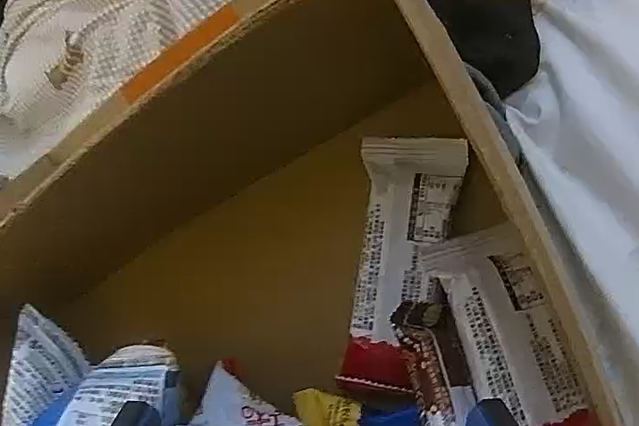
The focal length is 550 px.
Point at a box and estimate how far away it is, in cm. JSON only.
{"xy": [197, 216], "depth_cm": 27.2}
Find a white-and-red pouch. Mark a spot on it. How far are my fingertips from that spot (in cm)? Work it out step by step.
Where the fingertips would meet: pixel (316, 419), depth ≈ 12.9 cm
White-and-red pouch: pixel (416, 175), depth ≈ 21.3 cm
Forward = object depth - fingertip depth = 21.3 - 12.9 = 8.4 cm
Right of the fingertips ≈ 4.0 cm
Down from the fingertips ≈ -7.3 cm
Straight-line distance = √(forward² + right² + down²) = √(8.4² + 4.0² + (-7.3)²) = 11.8 cm
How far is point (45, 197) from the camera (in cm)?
18.5
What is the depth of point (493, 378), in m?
0.171
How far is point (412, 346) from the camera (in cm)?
18.6
